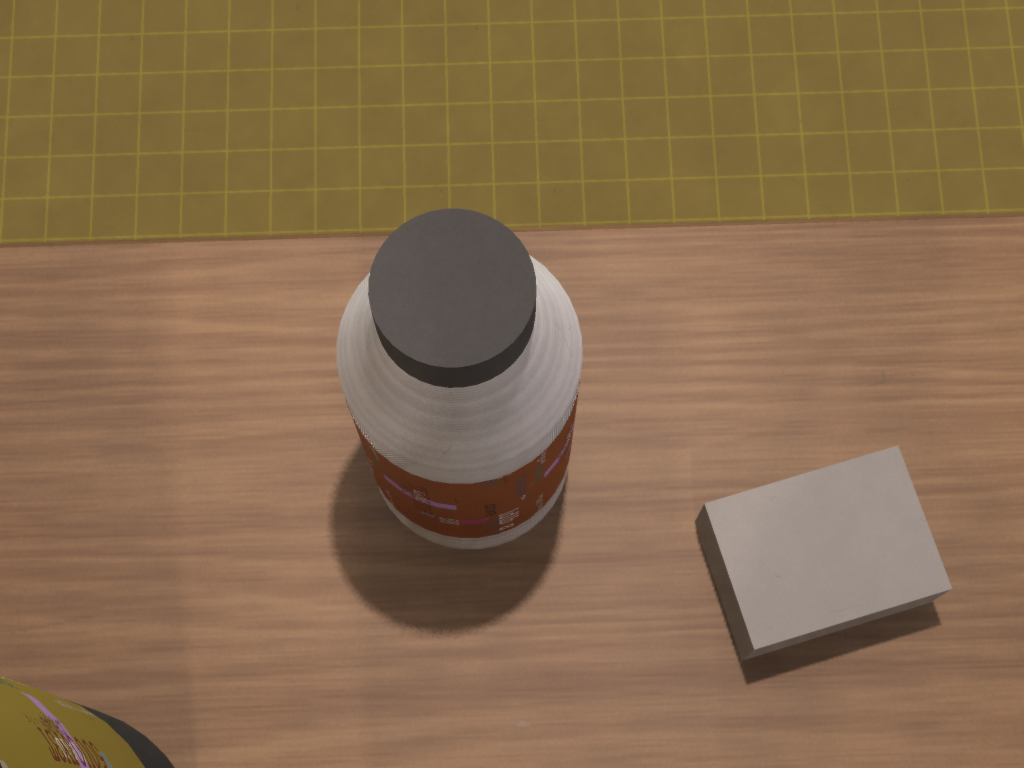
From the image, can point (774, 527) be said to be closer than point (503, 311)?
No

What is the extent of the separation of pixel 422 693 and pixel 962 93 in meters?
1.024

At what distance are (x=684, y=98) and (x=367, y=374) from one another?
1.020m

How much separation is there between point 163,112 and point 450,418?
3.420 ft

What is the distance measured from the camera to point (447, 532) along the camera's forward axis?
0.387 meters

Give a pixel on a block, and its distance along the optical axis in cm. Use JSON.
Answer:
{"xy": [821, 552], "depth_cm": 38.3}

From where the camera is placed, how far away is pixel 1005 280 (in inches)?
16.73

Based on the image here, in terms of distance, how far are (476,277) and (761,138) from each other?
3.377 ft

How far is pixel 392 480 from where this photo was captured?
1.169 feet

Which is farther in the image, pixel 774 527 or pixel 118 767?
pixel 774 527

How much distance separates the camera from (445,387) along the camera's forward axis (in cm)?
30.5

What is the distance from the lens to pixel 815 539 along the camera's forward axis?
0.384 meters

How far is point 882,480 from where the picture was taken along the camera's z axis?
0.388 metres

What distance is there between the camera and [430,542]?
406 millimetres

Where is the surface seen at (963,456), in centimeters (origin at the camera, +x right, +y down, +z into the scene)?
(11.3, 1.8, 41.2)

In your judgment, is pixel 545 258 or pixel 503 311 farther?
pixel 545 258

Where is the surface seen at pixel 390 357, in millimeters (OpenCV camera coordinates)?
(-22, -5, 303)

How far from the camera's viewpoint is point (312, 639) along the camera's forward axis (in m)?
0.400
